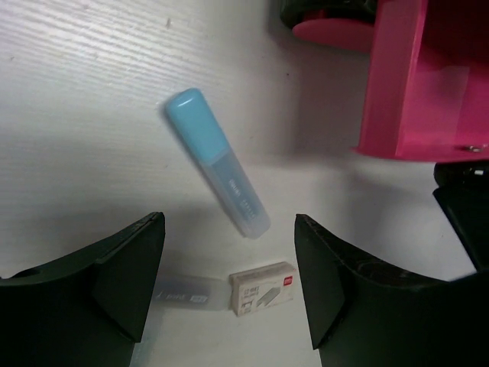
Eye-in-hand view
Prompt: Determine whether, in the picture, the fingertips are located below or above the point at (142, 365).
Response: above

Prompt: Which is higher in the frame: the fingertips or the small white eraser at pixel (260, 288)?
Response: the fingertips

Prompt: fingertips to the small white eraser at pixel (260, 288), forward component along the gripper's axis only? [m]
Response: 0.006 meters

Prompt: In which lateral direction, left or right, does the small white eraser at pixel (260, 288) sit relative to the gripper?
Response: right

